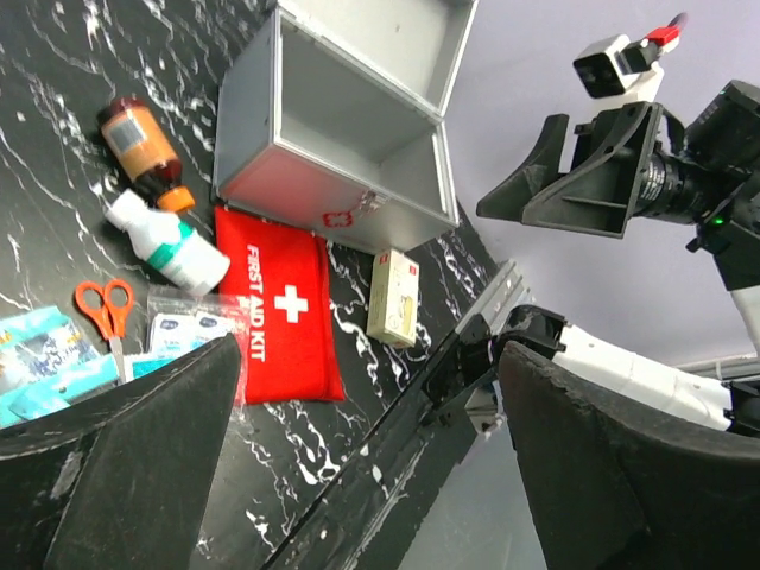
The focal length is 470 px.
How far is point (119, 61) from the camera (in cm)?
43.7
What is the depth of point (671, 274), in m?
0.74
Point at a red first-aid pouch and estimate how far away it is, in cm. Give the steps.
Position in the image: (280, 264)
Edges: (268, 222), (288, 399)
Span in pixels = √((288 − 268)² + (399 − 222)²) = 178 px
True span ≈ 18.1 cm
Distance = focal length × true span ÷ span in pixels = 470 × 18.1 ÷ 178 = 47.8 cm
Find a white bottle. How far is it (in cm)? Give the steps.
Position in the image: (164, 242)
Edges: (114, 202), (217, 283)
Span in pixels = √((217 − 114)² + (283 − 202)²) = 131 px
True span ≈ 10.0 cm
Distance = focal length × true span ÷ span in pixels = 470 × 10.0 ÷ 131 = 35.9 cm
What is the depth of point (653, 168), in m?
0.37
